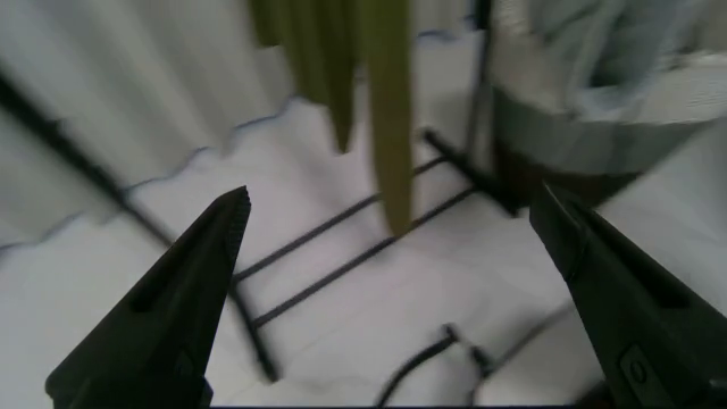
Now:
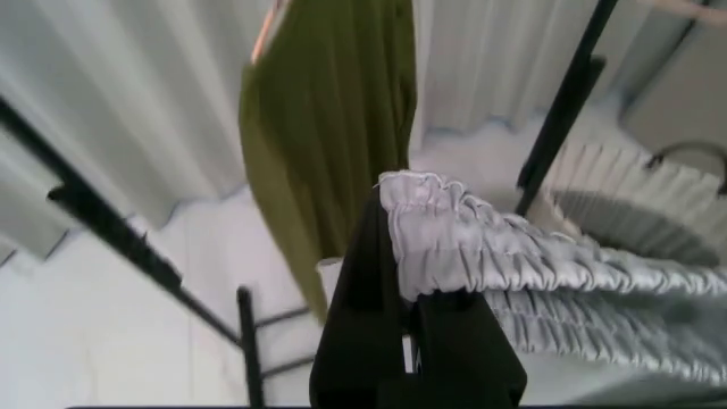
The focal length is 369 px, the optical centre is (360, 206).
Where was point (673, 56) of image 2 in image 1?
out of view
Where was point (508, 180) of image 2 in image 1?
[458, 78]
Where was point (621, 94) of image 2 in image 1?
out of view
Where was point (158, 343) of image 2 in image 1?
hidden
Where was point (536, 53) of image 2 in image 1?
out of view
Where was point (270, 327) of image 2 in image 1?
[255, 274]
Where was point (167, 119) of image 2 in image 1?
[77, 76]
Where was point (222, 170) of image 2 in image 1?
[159, 136]
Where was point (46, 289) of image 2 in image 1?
out of view
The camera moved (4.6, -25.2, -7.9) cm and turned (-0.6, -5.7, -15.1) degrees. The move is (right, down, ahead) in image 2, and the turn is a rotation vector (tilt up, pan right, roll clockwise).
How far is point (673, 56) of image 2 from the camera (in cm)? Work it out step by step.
Same point in image 1: out of view, so can't triangulate
Depth by eye ≈ 125.6 cm
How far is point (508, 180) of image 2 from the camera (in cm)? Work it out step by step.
Same point in image 1: (458, 78)
Lens distortion: small
With the camera's turn undone = (458, 78) rotated by (0.6, 5.7, 15.1) degrees = (531, 105)
Disparity in y = 105 - 180 = -75 px
Pixels from centre = 105 - 206 = -101 px
Depth = (focal length · move down - pixels from centre · move ahead) / disparity = (369 · (-25.2) - (-101) · (-7.9)) / (-75) = (-9298.8 - 797.9) / (-75) = -10096.7 / (-75) = 134.6 cm
